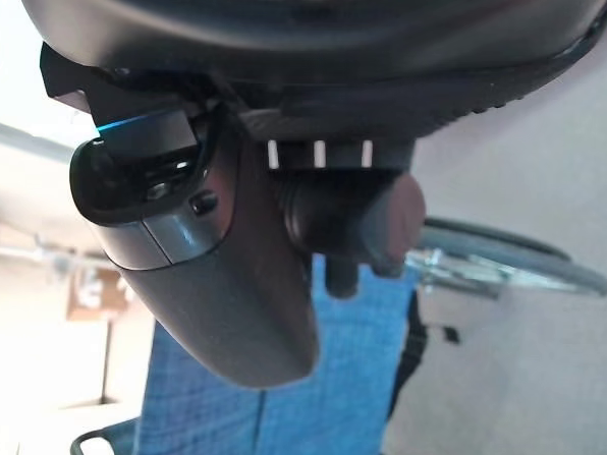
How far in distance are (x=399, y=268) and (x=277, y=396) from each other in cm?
40.5

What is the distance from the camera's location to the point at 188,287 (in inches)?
2.42

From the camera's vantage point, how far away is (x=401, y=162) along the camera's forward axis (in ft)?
0.406

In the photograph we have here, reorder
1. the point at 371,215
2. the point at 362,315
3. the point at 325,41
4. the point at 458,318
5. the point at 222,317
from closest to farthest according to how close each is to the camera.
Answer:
the point at 325,41
the point at 222,317
the point at 371,215
the point at 362,315
the point at 458,318

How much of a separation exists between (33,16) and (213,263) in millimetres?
47

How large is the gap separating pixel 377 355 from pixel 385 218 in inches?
22.60

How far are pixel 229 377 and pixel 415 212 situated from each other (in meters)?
0.079

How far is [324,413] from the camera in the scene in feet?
1.647

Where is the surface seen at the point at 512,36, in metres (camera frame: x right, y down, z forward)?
(0.032, -0.029, 0.048)

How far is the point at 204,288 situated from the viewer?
0.204 feet

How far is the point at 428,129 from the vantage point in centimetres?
8.3

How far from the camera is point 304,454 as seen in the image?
0.471 m

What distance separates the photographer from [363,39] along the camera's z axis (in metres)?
0.045

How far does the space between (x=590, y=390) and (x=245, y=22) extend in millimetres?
897

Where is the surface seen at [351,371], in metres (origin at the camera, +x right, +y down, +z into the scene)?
(0.087, 0.260, 0.543)

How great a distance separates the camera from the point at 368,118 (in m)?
0.070

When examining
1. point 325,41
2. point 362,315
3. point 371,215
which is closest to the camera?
point 325,41

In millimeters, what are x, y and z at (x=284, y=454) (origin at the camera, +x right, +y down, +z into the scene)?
(-28, 338, 442)

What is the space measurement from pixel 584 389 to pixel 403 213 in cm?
82.5

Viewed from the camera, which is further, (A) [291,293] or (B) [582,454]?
(B) [582,454]

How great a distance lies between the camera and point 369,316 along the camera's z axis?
0.567 metres

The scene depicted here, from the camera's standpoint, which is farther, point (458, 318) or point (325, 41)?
point (458, 318)
